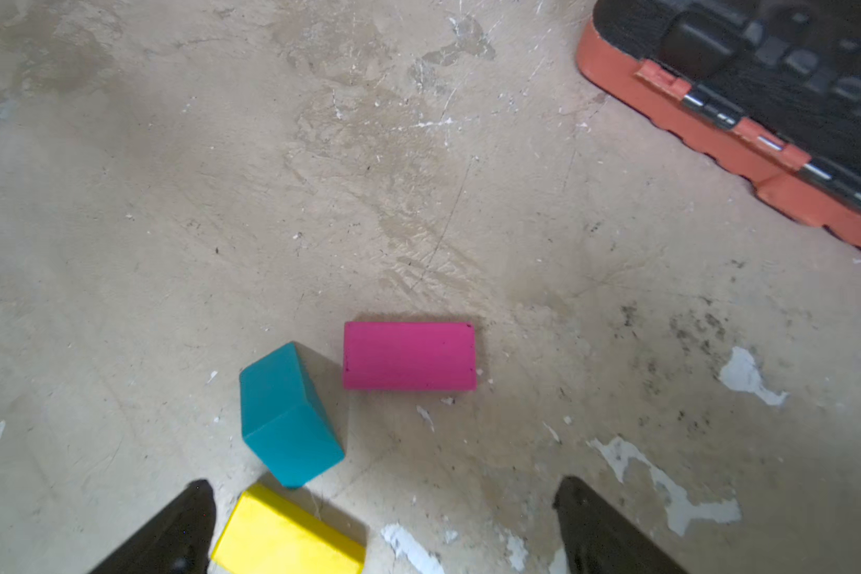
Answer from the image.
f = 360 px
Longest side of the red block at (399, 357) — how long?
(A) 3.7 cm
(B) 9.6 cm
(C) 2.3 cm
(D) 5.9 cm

(D) 5.9 cm

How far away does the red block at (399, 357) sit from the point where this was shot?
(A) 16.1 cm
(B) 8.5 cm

(A) 16.1 cm

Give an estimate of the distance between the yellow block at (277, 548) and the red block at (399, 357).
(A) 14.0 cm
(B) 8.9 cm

(B) 8.9 cm

